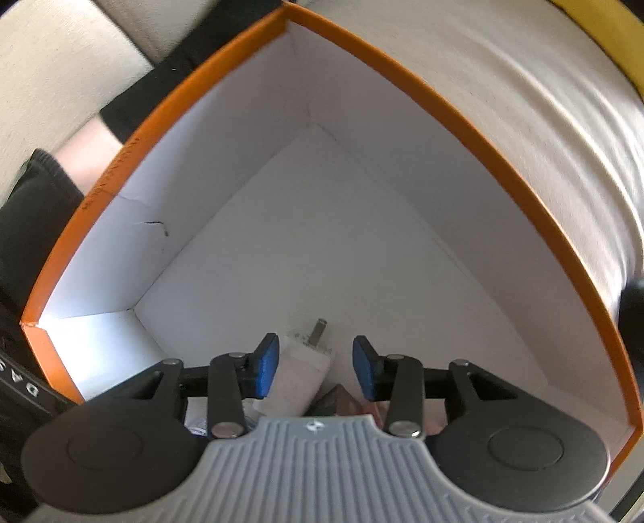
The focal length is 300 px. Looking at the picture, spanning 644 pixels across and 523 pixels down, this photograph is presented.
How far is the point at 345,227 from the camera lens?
0.717 feet

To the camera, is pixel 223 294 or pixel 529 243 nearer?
pixel 529 243

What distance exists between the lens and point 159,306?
0.755 feet

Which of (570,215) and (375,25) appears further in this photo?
(375,25)

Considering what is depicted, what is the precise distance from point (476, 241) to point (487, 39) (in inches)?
11.15

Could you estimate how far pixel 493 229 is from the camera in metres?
0.14

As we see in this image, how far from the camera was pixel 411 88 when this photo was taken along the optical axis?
0.376 ft

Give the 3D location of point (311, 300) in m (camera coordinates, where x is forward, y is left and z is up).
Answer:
(0.217, 0.002, -0.021)

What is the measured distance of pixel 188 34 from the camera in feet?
0.72

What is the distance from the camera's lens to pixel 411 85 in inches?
4.44

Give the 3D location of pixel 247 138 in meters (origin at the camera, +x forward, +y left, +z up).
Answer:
(0.188, 0.045, 0.089)

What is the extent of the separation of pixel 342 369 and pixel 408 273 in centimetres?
8.4

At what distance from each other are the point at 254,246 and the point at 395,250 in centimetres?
10.4

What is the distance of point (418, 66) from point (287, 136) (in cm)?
16.3

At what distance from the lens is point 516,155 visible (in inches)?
8.66

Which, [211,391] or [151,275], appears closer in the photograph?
[211,391]

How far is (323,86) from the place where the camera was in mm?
166
